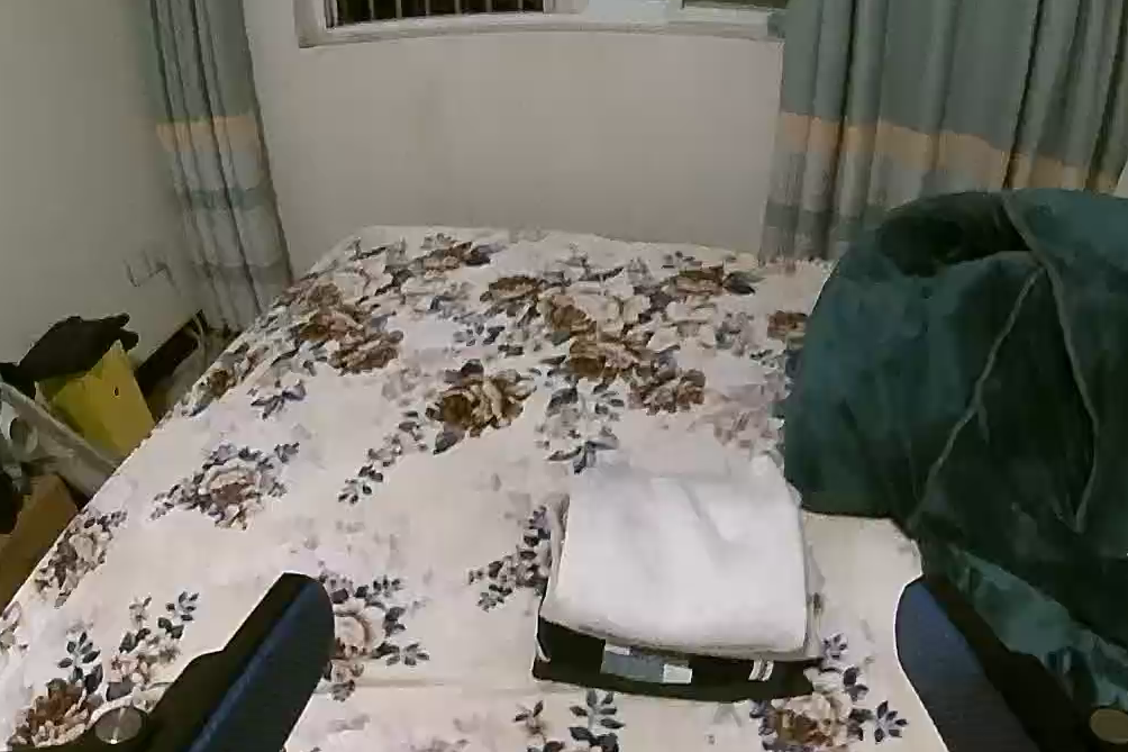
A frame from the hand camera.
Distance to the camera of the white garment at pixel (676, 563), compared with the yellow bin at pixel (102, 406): closer.
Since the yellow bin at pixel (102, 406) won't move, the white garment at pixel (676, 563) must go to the left in the image to meet it.
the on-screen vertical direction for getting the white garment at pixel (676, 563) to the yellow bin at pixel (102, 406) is up
